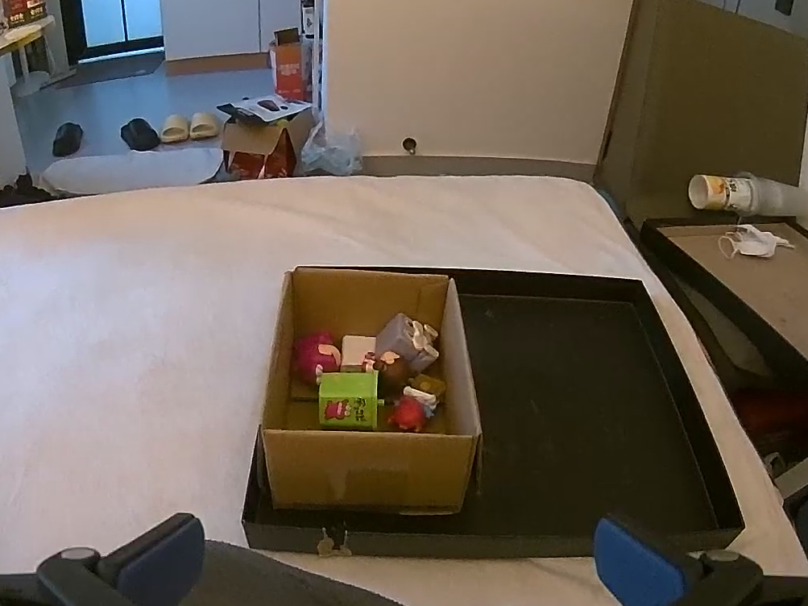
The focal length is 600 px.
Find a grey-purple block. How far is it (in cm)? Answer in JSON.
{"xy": [407, 340], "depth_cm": 51.4}
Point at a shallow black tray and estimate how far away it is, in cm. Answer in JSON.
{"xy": [579, 417], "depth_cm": 53.7}
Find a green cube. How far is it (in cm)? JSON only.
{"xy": [348, 402], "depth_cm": 46.8}
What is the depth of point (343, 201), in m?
0.783
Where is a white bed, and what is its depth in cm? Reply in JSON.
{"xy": [47, 336], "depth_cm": 57.5}
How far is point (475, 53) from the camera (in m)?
1.516
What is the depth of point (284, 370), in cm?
48.4
